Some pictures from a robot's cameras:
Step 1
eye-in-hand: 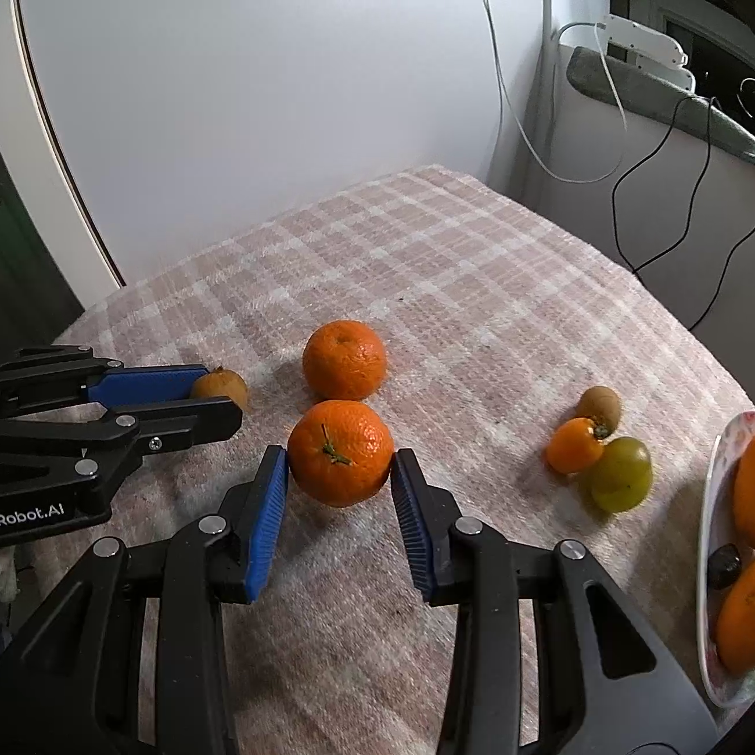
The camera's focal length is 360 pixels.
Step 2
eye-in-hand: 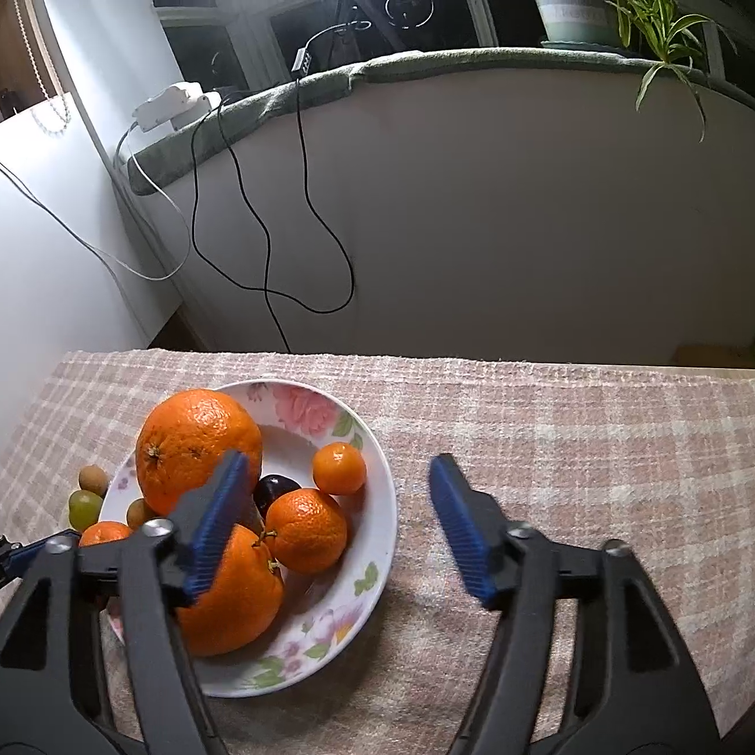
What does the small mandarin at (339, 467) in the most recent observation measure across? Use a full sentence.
Side to side, the width of the small mandarin at (339, 467) in the most recent observation is about 0.9 inches.
